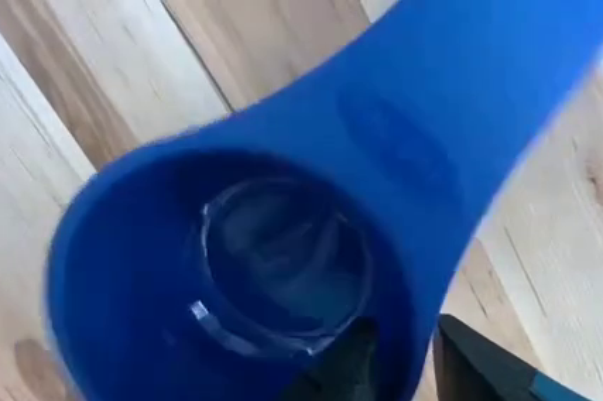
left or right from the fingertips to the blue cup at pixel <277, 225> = left
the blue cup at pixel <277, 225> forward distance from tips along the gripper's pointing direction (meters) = 0.024
